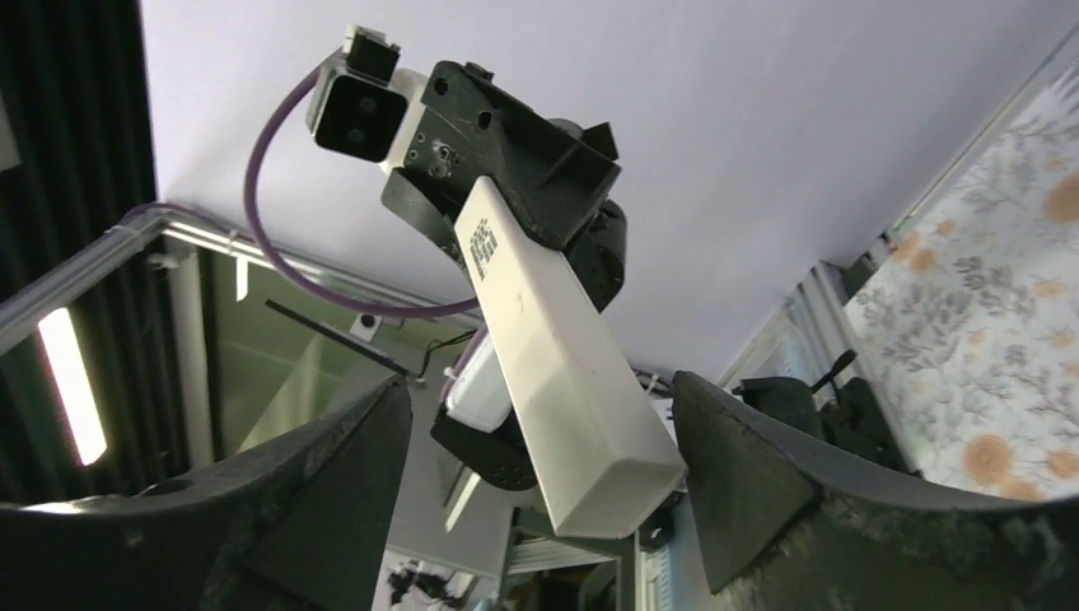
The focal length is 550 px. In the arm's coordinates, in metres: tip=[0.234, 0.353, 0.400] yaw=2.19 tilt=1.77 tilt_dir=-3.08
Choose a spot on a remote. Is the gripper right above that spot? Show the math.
Remote: at (560, 369)
Where the gripper would land: (542, 379)
Gap right in the picture ≈ 0.006 m
Gap up in the picture ≈ -0.004 m
Picture right, in the arm's axes = (cos(yaw), sin(yaw)) = (cos(2.19), sin(2.19)) = (-0.580, 0.814)
Picture up, in the arm's axes = (-sin(yaw), cos(yaw)) = (-0.814, -0.580)
Move = gap right × picture right + gap up × picture up = 0.006 × (-0.580, 0.814) + (-0.004) × (-0.814, -0.580) = (0.000, 0.007) m
Target = tip + move = (0.234, 0.353) + (0.000, 0.007) = (0.234, 0.360) m
Distance to move = √(0.000² + 0.007²) = 0.007 m
Lined up (within 0.02 m)? 0.007 < 0.02, so yes
